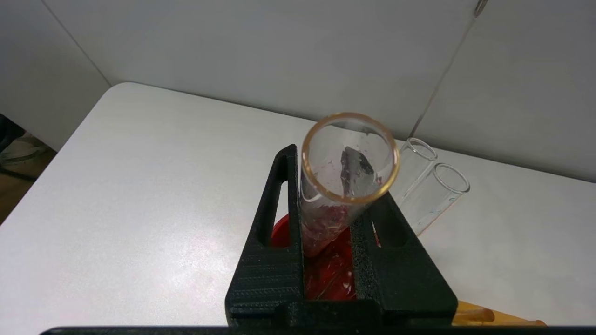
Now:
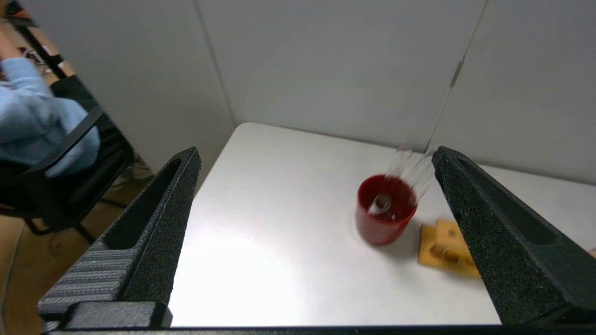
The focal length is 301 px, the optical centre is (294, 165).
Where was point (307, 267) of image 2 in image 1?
out of view
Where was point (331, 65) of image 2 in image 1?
out of view
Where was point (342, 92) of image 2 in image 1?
[258, 24]
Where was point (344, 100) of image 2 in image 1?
[264, 41]
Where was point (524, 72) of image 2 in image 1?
out of view
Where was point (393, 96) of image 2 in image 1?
[353, 33]
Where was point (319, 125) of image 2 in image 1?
[234, 87]
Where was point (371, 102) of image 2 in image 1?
[314, 46]
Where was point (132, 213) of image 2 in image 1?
on the gripper
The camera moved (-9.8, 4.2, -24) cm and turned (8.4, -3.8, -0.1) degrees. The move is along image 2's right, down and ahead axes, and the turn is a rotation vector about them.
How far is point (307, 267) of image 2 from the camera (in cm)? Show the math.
Same point in image 1: out of view, so can't triangulate
Depth ≈ 46.4 cm
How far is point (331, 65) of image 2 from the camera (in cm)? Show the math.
Same point in image 1: out of view, so can't triangulate
Depth ≈ 49.0 cm
